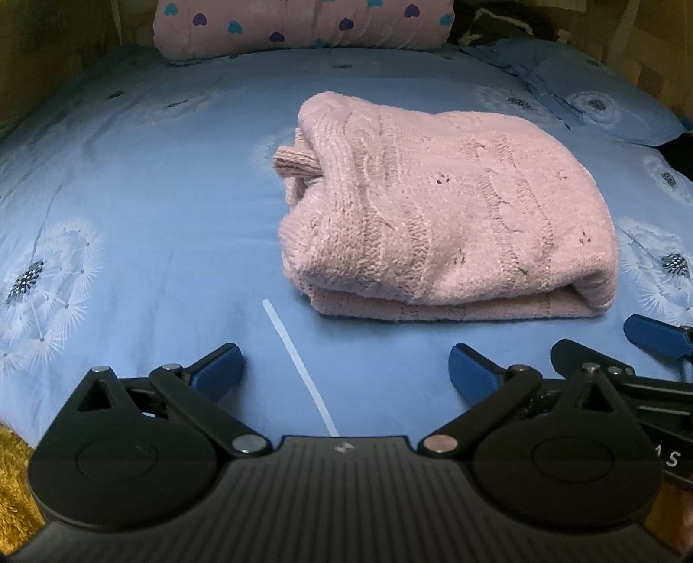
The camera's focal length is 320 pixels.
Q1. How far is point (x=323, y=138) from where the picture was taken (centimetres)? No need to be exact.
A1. Around 17 cm.

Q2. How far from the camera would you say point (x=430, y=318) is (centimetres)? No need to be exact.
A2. Around 16 cm.

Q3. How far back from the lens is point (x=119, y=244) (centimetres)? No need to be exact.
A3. Around 21 cm.

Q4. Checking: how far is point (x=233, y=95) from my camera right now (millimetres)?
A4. Around 457 mm.

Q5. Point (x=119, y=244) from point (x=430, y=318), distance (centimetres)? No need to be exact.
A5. Around 23 cm.

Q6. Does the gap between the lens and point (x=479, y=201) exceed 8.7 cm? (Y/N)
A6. Y.

